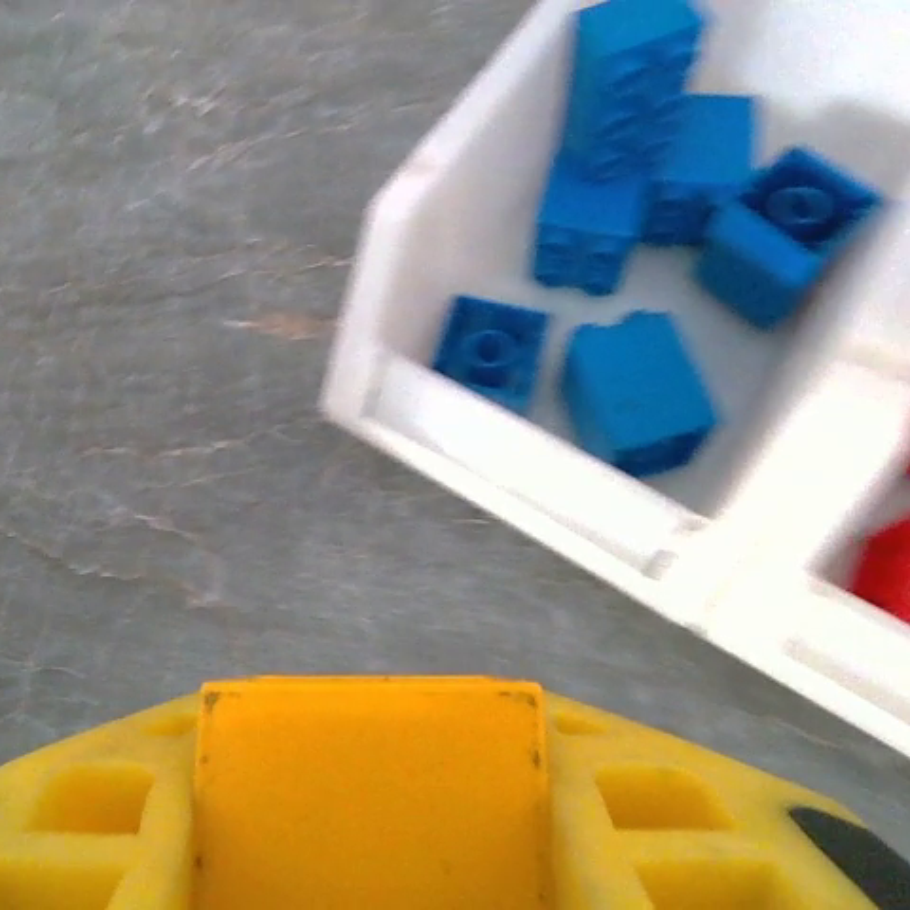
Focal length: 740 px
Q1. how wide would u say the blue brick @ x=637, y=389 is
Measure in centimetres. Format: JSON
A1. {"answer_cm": 3.9}

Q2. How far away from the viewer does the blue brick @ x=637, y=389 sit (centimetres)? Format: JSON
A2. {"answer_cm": 20.8}

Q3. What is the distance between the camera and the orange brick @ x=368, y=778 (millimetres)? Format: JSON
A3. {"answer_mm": 66}

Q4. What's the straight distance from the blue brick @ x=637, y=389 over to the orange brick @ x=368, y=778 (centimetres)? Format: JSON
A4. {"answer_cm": 16.7}

